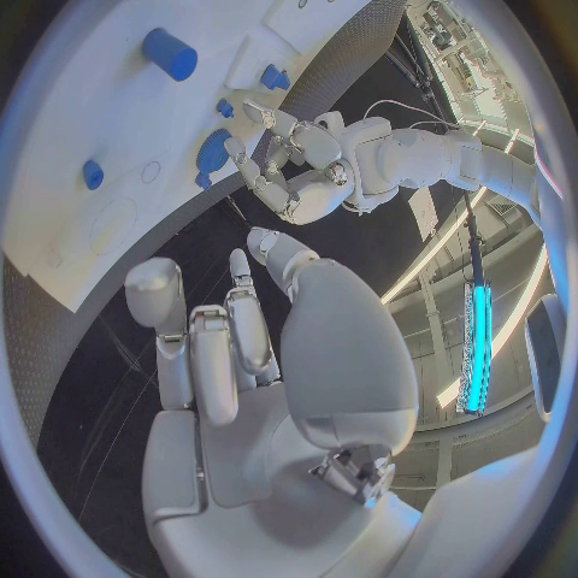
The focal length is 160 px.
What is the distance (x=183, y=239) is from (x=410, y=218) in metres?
1.316

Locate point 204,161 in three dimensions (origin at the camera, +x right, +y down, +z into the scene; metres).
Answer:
(-0.109, -0.139, 0.182)

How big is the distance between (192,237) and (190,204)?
57.7 cm

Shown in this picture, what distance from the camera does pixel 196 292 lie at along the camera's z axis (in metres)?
0.747

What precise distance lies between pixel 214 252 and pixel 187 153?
714 mm

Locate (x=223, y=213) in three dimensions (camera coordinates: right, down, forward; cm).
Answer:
(-34.6, -34.4, 86.4)

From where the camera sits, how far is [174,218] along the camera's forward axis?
24.1cm

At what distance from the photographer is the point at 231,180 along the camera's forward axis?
35.0 cm

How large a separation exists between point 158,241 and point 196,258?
57.2 centimetres

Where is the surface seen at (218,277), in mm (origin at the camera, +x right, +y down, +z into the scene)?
(-344, -47, 823)

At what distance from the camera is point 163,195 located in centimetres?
17.1

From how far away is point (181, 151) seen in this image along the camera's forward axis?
5.63 inches

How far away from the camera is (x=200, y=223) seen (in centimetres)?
78.1

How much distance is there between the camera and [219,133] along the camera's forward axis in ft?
0.561

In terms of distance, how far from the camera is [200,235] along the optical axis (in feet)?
2.554

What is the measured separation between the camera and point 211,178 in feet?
0.851

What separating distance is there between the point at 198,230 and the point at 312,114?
0.685 meters

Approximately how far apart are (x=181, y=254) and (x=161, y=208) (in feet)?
2.039
